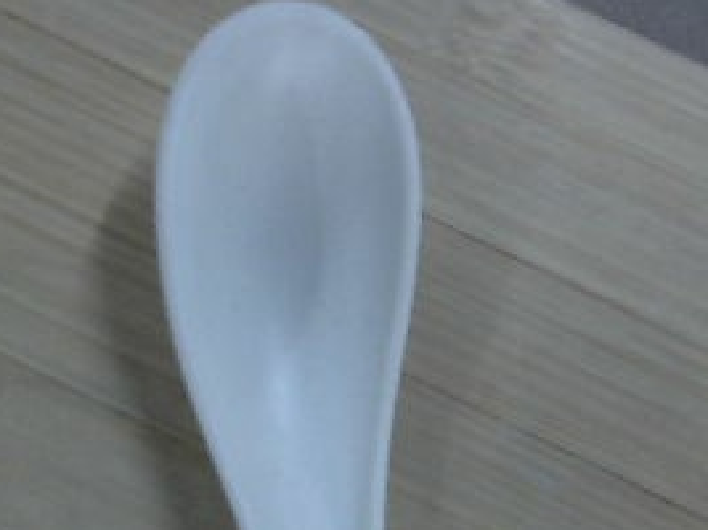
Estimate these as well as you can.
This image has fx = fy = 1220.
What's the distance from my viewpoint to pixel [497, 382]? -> 17.9 centimeters from the camera.
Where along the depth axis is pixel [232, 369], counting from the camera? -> Depth: 15.5 centimeters.
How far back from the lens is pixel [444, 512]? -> Approximately 17.4 centimeters.
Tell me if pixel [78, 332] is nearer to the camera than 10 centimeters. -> No.
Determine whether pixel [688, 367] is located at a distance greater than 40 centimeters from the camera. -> No.
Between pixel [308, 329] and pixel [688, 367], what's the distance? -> Roughly 6.1 centimeters in a straight line.
